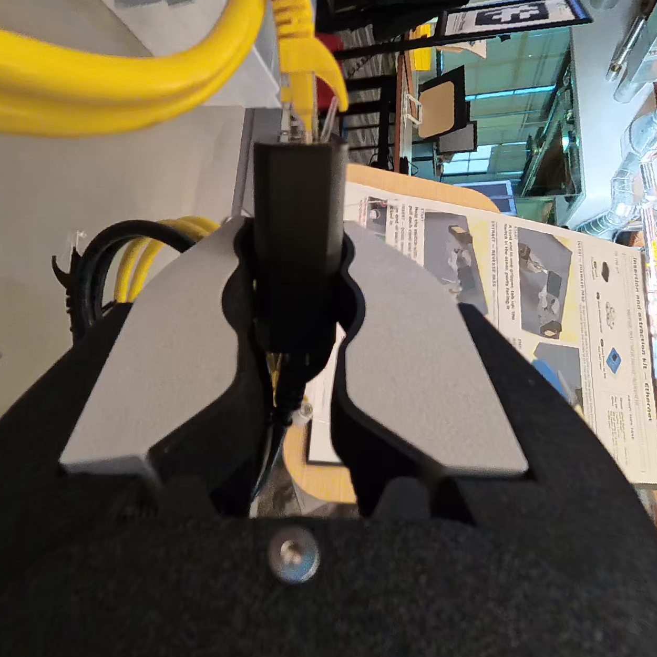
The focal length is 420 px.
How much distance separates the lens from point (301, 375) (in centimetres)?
11.9

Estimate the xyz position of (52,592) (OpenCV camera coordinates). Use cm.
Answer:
(-3.0, 2.8, 4.9)

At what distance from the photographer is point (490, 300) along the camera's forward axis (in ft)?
1.589

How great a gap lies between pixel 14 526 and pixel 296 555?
0.120 feet

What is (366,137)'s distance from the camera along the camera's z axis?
4619 millimetres

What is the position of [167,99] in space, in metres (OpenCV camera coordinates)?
(-0.028, -0.041, 0.067)

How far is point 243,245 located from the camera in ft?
0.360

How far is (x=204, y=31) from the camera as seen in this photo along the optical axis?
0.292 m

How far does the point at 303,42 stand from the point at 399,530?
91 millimetres

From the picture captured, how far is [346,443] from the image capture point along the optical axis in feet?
0.256

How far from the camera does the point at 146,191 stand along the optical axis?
34.7 centimetres

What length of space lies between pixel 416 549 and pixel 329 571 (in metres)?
0.010

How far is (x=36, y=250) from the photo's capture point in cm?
25.4

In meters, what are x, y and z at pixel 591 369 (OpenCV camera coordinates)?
(0.297, 0.037, 0.521)

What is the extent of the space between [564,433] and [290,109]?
0.080 meters

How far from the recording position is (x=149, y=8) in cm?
27.4
